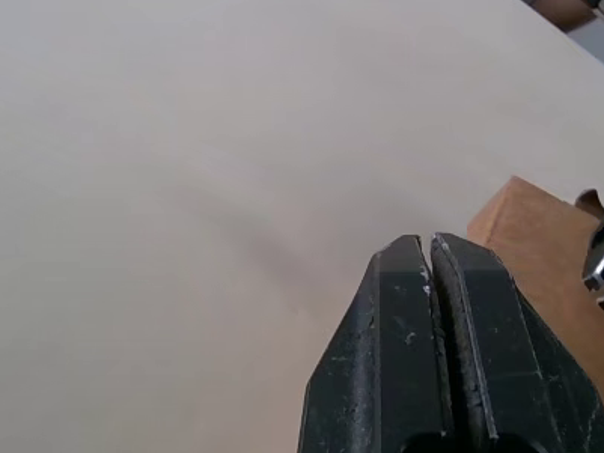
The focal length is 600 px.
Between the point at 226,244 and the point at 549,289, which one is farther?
the point at 226,244

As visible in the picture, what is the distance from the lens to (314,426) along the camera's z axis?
6.2 centimetres

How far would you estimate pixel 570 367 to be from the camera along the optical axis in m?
0.064

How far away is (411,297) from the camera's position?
73 millimetres

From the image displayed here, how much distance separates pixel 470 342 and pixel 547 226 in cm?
8.8

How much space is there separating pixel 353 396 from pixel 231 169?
0.483ft

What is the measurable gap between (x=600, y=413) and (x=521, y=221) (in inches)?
3.20

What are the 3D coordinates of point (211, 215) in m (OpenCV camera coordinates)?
(-0.027, -0.004, 0.183)

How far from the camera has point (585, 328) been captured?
11.9 centimetres

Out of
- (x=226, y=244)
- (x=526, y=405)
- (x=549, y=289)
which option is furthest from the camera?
(x=226, y=244)

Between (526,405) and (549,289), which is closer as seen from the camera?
(526,405)

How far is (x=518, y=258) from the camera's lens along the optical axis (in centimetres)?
12.2

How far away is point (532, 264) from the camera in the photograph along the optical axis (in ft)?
0.405

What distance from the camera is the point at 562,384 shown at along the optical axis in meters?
0.061

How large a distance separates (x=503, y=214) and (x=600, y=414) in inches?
3.15

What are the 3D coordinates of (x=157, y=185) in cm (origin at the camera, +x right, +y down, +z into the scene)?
(-4.2, -1.3, 18.3)

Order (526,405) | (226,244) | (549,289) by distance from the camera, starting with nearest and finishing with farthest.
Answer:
(526,405) → (549,289) → (226,244)

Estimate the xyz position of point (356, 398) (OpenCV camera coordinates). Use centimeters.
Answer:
(0.6, 1.8, 6.2)

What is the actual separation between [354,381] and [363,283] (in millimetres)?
18

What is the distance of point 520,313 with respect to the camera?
0.068 meters

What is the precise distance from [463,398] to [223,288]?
11.3cm

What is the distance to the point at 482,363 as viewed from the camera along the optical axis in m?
0.062
